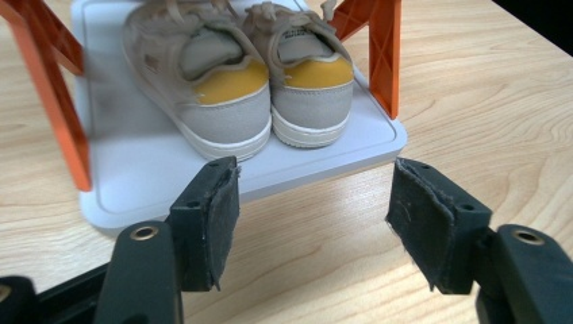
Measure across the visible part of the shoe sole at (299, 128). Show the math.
Physical size ≈ 5.0 cm
Opposite edges: (273, 126), (341, 133)
Size in the image = √((341 - 273)² + (133 - 126)²) = 68 px
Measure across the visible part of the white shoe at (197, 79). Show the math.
Physical size ≈ 7.5 cm
Opposite edges: (162, 107), (248, 40)
Size in the image = √((248 - 162)² + (107 - 40)²) = 109 px
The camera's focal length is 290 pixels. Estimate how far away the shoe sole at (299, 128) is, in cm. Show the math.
Distance from the camera = focal length · physical size / size in the image = 290 · 5.0 / 68 = 21.3 cm
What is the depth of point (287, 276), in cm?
17.8
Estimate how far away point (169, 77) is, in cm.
17.9
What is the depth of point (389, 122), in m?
0.25
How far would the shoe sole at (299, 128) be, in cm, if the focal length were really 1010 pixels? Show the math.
Distance from the camera = focal length · physical size / size in the image = 1010 · 5.0 / 68 = 74.3 cm
